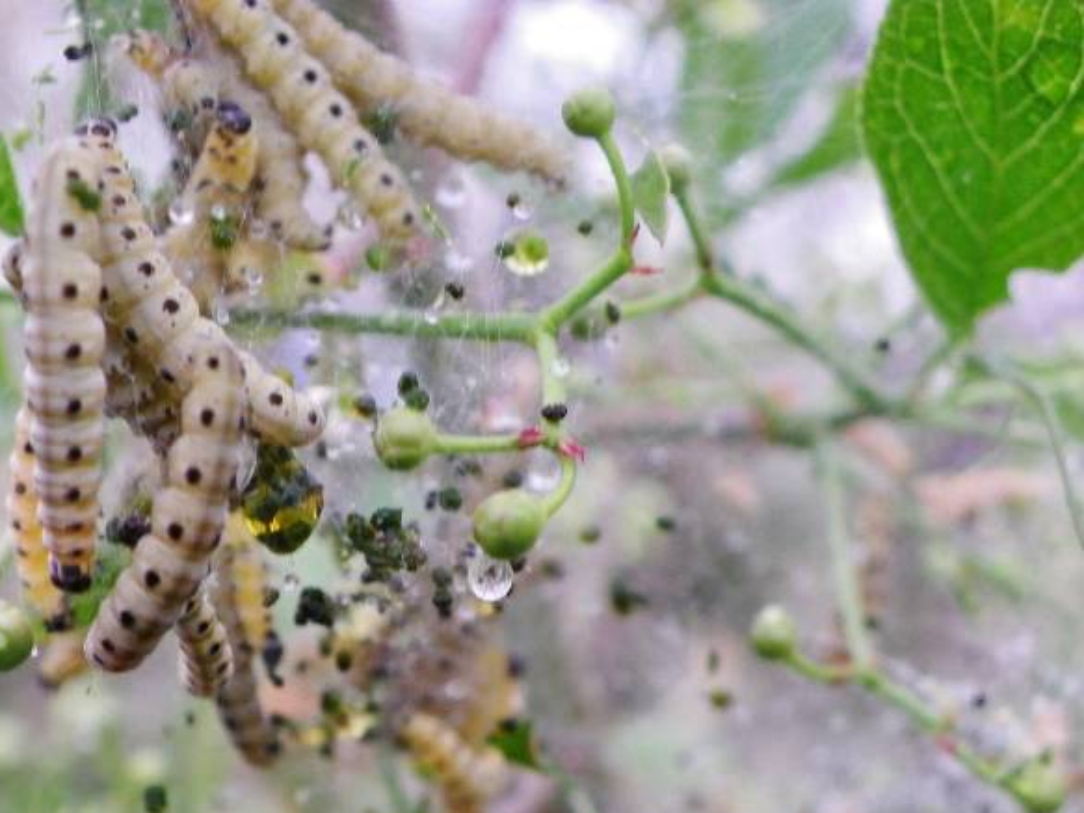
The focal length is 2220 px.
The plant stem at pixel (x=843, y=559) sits 0.108 metres from the camera.
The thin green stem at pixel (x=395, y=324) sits 0.092 metres from the camera.
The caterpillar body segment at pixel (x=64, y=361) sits 0.077 metres from the camera.
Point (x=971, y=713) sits 0.109 metres from the camera.
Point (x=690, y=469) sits 0.136 metres from the camera.
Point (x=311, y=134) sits 0.091 metres from the camera.
